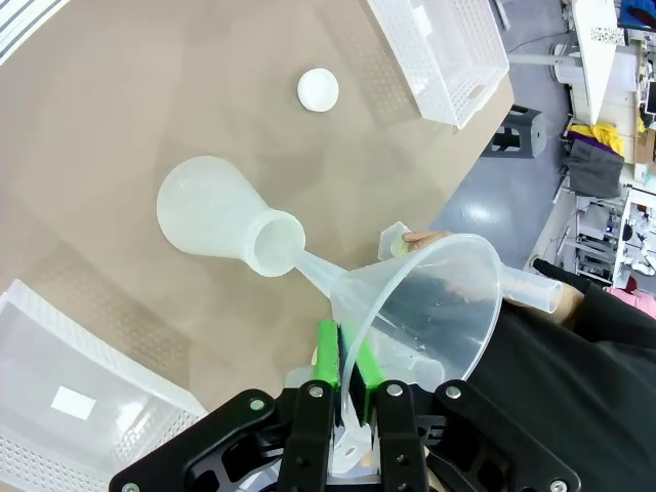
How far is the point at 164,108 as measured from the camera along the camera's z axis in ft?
1.08

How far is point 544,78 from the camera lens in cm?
250.7

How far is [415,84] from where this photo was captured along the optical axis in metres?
0.51

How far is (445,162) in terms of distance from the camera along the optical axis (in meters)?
0.62

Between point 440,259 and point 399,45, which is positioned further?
point 399,45

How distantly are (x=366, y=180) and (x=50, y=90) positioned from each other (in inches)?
16.40

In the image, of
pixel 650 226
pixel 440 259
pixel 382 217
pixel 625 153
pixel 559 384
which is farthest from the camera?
pixel 650 226

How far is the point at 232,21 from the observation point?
33.9 cm

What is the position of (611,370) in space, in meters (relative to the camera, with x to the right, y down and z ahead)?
(0.378, 0.159, 0.382)

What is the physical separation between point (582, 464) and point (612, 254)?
4.80 meters

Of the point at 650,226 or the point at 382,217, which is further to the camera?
the point at 650,226

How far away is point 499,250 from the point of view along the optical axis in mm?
2673

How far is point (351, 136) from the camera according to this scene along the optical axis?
1.585 feet

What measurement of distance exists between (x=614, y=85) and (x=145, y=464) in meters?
3.28

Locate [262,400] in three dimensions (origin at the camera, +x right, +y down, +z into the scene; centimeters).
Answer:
(-2.0, 4.3, 10.0)

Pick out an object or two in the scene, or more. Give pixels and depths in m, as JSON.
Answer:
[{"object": "flask", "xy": [216, 231], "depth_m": 0.279}, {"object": "funnel", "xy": [431, 309], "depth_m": 0.190}]

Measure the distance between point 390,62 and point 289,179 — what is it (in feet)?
0.77

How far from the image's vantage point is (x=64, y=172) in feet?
0.93
